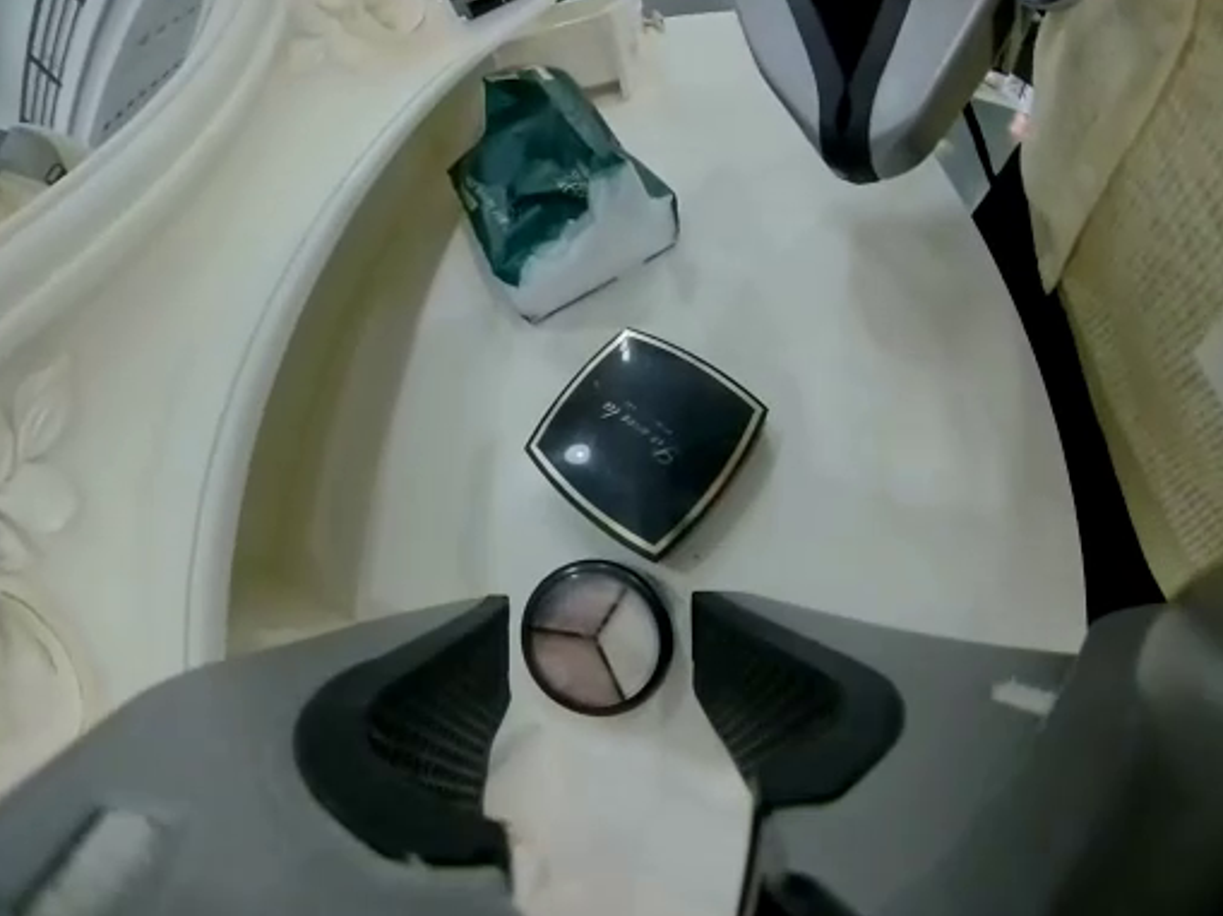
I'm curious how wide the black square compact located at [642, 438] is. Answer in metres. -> Roughly 0.064 m.
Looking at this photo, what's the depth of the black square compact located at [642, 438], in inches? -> 4.6 in from the camera.
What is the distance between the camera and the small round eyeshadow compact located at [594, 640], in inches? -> Its depth is about 3.9 in.
